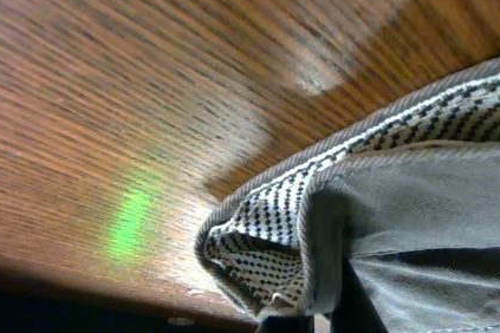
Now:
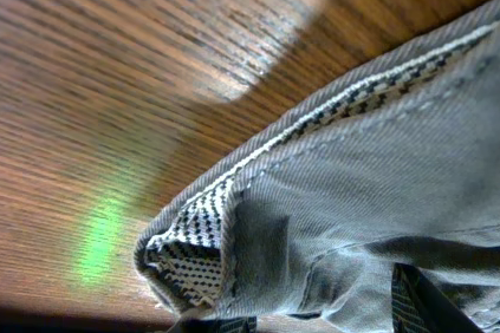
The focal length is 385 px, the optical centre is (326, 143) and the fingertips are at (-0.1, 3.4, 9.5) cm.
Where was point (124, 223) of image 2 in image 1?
[185, 207]
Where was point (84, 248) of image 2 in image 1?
[139, 229]
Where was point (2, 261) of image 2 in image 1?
[59, 234]
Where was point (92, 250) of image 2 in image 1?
[146, 232]
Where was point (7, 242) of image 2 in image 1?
[69, 216]
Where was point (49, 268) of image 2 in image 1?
[99, 245]
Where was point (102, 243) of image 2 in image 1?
[157, 225]
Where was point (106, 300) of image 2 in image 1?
[143, 282]
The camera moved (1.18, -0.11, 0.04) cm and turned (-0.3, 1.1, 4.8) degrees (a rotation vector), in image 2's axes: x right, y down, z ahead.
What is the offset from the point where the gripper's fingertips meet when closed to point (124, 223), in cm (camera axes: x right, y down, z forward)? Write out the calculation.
Same point in image 1: (185, 207)
Lens distortion: small
Corrected for the turn = (185, 207) rotated by (0.3, -1.1, -4.8) degrees = (183, 217)
Shift in x = 183 - 124 = 59 px
Pixels from centre = 183 - 326 = -143 px
Depth = (focal length * move right - pixels from centre * move ahead) / shift = (385 * 1.18 - (-143) * 0.04) / 59 = (454.3 - (-5.72)) / 59 = 460.02 / 59 = 7.8 cm
Right of the camera = (x - centre x) * depth / focal length = (124 - 326) * 7.8 / 385 = -4.1 cm
Down from the camera = (y - centre y) * depth / focal length = (223 - 143) * 7.8 / 385 = 1.6 cm
Offset = (right, down, depth) - fingertips = (-4.1, 1.6, 7.8) - (-0.1, 3.4, 9.5) = (-4.0, -1.8, -1.7) cm
Would the fingertips close on that exact spot? no
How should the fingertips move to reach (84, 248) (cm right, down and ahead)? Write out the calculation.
Same point in image 1: (139, 229)
Lens distortion: small
Corrected for the turn = (139, 229) rotated by (0.3, -1.1, -4.8) degrees = (138, 243)
Shift in x = 138 - 84 = 54 px
Pixels from centre = 138 - 326 = -188 px
Depth = (focal length * move right - pixels from centre * move ahead) / shift = (385 * 1.18 - (-188) * 0.04) / 54 = (454.3 - (-7.52)) / 54 = 461.82 / 54 = 8.6 cm
Right of the camera = (x - centre x) * depth / focal length = (84 - 326) * 8.6 / 385 = -5.4 cm
Down from the camera = (y - centre y) * depth / focal length = (248 - 143) * 8.6 / 385 = 2.3 cm
Offset = (right, down, depth) - fingertips = (-5.4, 2.3, 8.6) - (-0.1, 3.4, 9.5) = (-5.3, -1.1, -0.9) cm
Would the fingertips close on that exact spot? no
